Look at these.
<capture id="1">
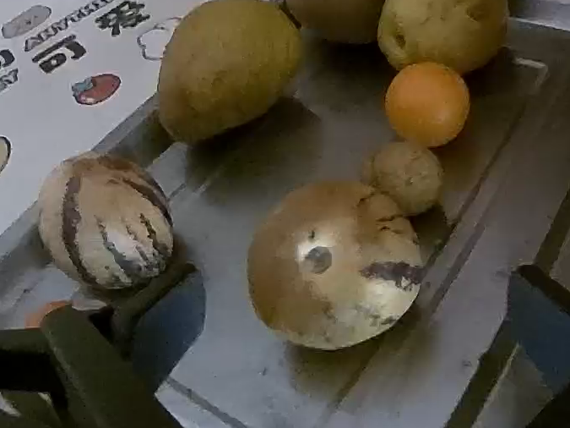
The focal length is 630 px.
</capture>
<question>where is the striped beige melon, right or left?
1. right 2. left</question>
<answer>2</answer>
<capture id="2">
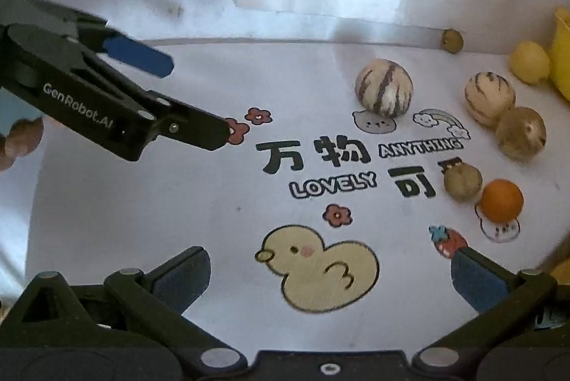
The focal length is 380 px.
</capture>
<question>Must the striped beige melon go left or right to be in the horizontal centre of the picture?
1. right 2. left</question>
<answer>2</answer>
